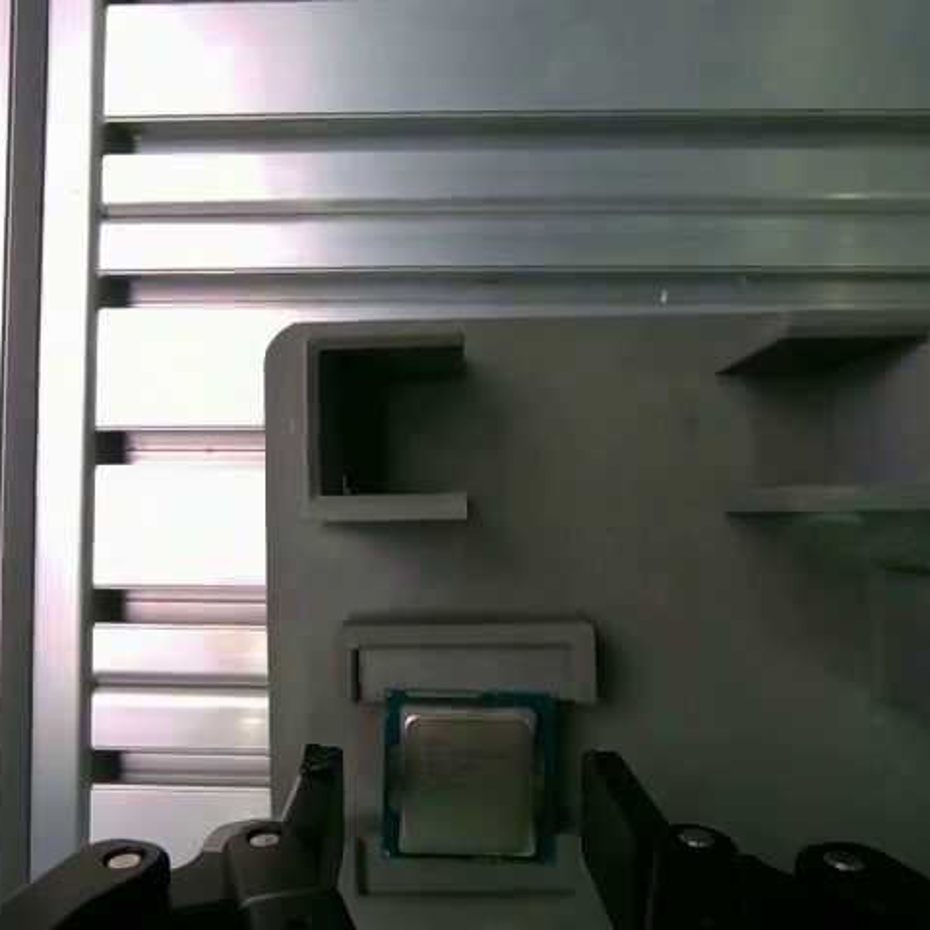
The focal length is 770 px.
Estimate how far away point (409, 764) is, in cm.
16.6
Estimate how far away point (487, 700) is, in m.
0.169
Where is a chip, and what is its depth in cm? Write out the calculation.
Location: (465, 756)
Edge pixels: (466, 857), (470, 696)
Span in pixels = sqrt((470 - 466)^2 + (857 - 696)^2) = 161 px
True span: about 3.5 cm
Depth = focal length * true span / span in pixels = 770 * 3.5 / 161 = 16.7 cm
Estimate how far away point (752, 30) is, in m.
0.191
